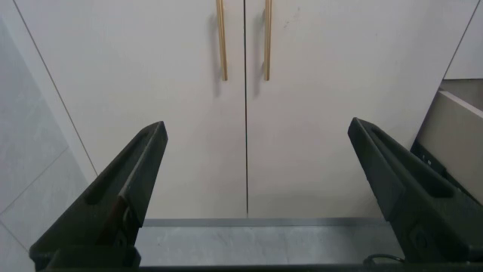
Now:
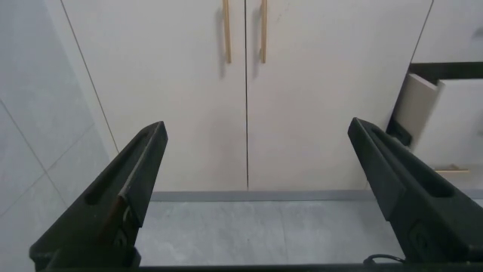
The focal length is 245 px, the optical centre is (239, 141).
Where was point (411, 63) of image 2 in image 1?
[444, 79]
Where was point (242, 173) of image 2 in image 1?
[241, 199]
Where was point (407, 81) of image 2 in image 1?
[437, 100]
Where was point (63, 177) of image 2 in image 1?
[24, 218]
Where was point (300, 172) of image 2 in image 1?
[307, 199]
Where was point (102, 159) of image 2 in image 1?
[79, 186]
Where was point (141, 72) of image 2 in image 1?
[120, 90]
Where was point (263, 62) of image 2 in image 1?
[266, 79]
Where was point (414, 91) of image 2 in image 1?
[448, 112]
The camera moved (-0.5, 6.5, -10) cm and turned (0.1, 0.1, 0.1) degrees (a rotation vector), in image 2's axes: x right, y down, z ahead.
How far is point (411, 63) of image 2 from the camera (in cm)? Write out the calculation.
In image 1: (444, 79)
Lens distortion: too large to triangulate
Depth ≈ 59.8 cm
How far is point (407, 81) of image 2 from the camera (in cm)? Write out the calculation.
In image 1: (437, 100)
Lens distortion: too large to triangulate
Depth ≈ 61.9 cm
